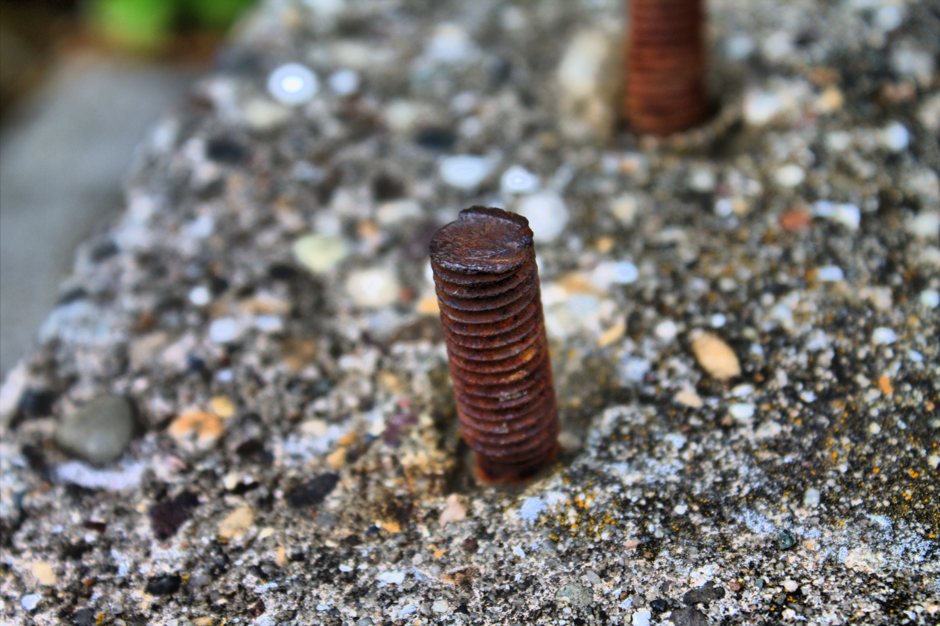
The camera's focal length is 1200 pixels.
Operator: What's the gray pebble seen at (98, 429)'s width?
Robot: Edge to edge, the gray pebble seen at (98, 429) spans 0.009m.
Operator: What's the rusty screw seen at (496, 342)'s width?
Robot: Edge to edge, the rusty screw seen at (496, 342) spans 0.012m.
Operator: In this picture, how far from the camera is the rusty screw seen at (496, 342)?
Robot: From the viewpoint of this photo, the rusty screw seen at (496, 342) is 0.146m away.
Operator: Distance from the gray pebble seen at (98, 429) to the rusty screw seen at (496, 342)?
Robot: In the real scene, the rusty screw seen at (496, 342) and the gray pebble seen at (98, 429) are separated by 0.066m, point to point.
